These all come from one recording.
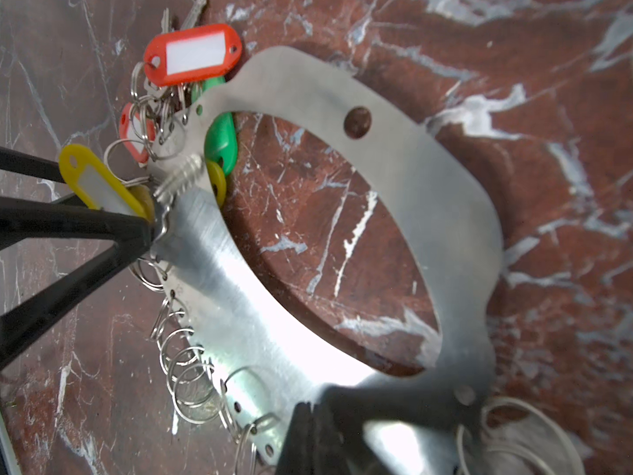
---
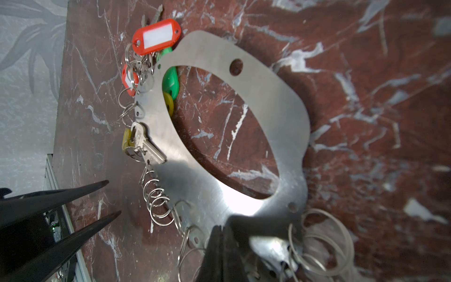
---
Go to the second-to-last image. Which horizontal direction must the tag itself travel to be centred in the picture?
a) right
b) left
a

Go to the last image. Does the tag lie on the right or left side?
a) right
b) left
b

